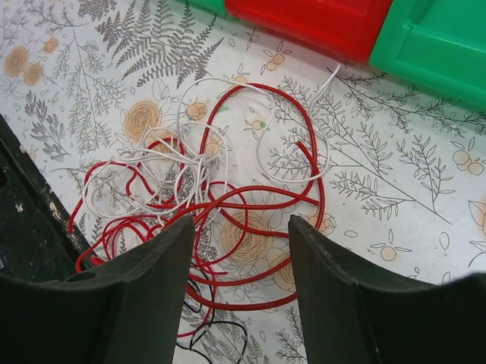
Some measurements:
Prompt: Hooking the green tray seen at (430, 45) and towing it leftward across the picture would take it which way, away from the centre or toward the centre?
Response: toward the centre

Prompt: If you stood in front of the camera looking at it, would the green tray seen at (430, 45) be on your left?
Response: yes

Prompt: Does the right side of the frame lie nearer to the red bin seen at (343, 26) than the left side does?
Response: yes

